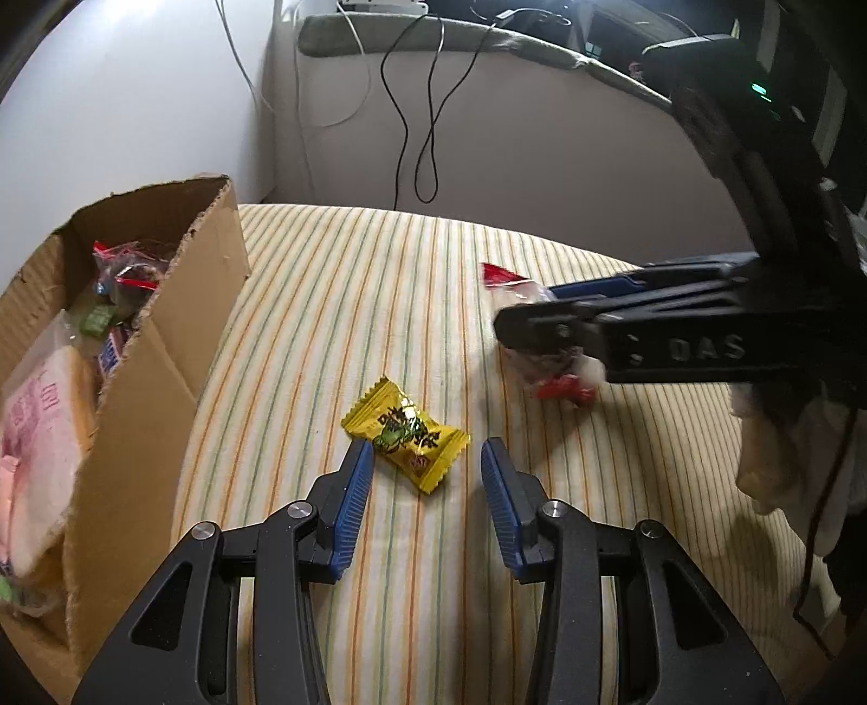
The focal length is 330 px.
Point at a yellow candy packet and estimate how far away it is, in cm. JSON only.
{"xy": [405, 434], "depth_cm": 12.6}
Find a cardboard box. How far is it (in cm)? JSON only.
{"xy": [163, 347], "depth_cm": 8.9}
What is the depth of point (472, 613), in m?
0.09
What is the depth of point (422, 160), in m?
0.47
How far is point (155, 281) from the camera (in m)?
0.11
